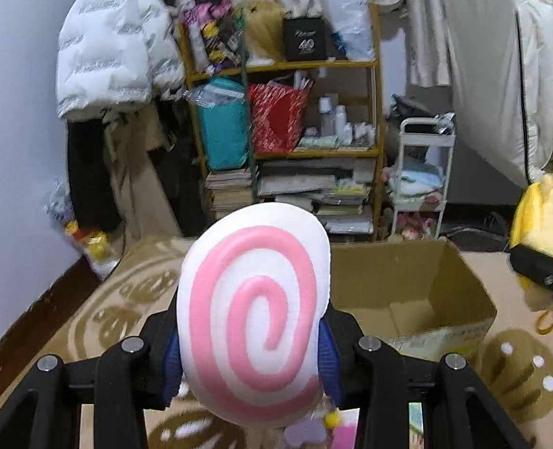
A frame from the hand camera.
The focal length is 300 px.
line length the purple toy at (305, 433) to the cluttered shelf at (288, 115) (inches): 37.7
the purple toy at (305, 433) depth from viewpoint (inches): 9.8
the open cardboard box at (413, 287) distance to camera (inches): 15.3
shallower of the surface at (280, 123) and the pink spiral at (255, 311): pink spiral at (255, 311)
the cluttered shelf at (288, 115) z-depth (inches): 39.1
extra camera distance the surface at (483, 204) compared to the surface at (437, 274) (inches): 36.3
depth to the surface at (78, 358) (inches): 13.4
